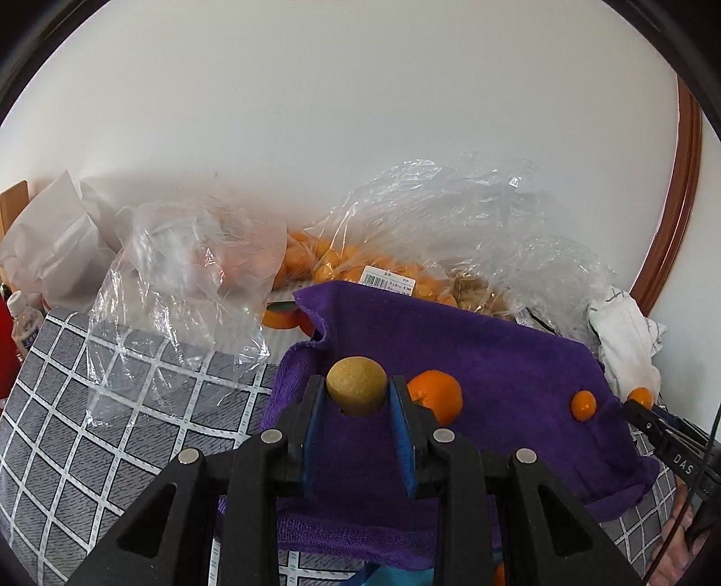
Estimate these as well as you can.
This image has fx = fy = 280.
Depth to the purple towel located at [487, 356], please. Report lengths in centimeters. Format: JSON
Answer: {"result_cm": 25.9}
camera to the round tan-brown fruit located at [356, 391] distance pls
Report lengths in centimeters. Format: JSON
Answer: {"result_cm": 10.8}
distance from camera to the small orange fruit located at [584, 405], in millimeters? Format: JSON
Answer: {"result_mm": 199}
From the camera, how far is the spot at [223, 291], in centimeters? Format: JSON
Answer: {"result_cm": 20.3}
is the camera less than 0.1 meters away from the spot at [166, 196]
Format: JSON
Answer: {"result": false}
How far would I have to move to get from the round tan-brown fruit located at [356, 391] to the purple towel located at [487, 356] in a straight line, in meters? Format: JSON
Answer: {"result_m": 0.202}
